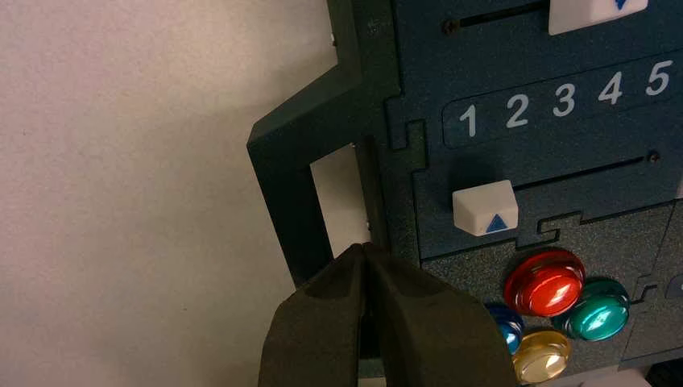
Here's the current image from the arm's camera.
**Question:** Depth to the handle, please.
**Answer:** 10.6 cm

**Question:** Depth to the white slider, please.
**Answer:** 10.6 cm

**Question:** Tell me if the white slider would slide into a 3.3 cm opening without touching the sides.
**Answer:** yes

